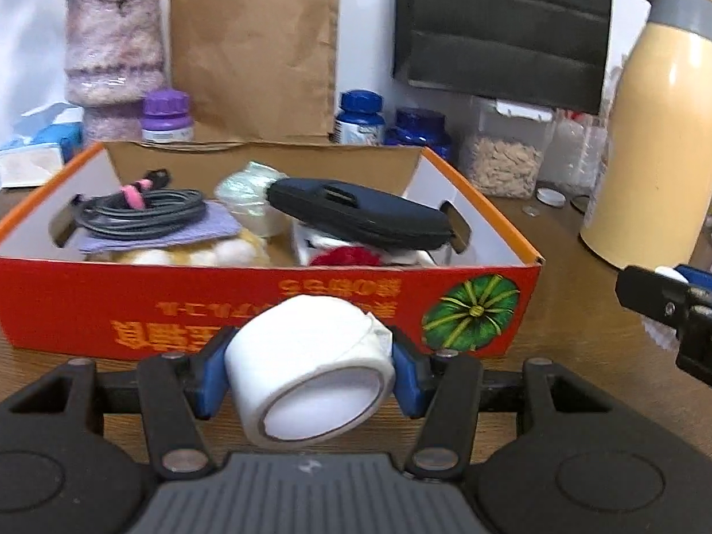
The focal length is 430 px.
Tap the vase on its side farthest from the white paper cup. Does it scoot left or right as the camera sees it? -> right
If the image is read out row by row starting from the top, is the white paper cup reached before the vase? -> no
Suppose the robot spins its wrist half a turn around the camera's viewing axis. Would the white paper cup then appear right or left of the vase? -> left
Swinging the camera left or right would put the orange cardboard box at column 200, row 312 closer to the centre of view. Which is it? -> left
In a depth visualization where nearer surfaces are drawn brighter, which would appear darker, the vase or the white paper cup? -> the vase
